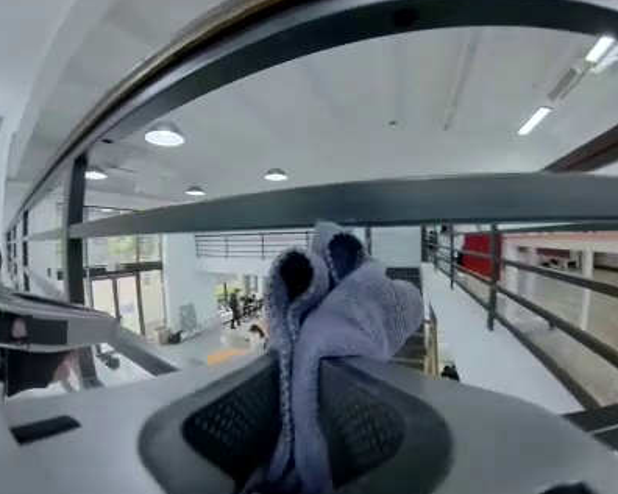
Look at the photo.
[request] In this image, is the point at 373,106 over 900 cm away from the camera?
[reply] no
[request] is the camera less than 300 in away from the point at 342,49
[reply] yes
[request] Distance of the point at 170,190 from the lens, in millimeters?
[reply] 7097 mm
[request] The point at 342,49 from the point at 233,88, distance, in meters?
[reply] 2.163 m
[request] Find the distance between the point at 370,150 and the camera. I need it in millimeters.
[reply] 6143 mm
